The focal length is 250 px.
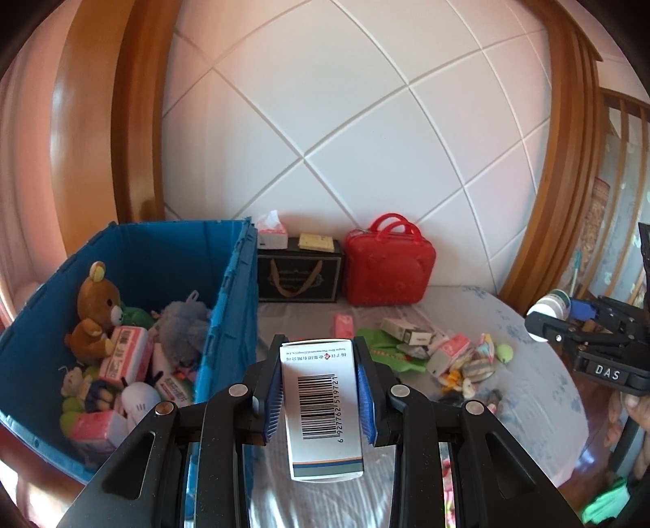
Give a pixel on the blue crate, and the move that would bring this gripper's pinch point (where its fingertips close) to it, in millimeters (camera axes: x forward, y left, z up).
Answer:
(227, 293), offset (182, 121, 14)

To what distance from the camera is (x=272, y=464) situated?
36.3 cm

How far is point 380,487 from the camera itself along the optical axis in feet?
1.102

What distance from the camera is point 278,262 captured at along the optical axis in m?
0.711

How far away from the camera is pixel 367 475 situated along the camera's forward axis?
359 mm

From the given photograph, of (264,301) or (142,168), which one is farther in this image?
(264,301)

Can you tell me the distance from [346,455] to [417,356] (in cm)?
59.6

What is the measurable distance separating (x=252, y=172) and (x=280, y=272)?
31.4cm

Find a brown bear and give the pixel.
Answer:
[98,308]

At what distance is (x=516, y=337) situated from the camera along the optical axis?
0.735 m

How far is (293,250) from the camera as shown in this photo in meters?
0.708

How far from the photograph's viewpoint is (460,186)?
78.6 cm

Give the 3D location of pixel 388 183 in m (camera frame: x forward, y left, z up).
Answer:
(0.758, -0.223, 0.309)

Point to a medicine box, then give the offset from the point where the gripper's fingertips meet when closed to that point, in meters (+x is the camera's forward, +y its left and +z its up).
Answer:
(320, 406), offset (-0.043, 0.000, -0.015)

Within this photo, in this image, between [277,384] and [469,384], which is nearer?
[277,384]

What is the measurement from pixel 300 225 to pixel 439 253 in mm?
569

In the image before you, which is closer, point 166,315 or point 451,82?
point 166,315

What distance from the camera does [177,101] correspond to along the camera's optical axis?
512mm

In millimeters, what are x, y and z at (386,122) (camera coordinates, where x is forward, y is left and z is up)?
(646, -204, 480)

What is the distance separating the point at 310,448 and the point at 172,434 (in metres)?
0.052
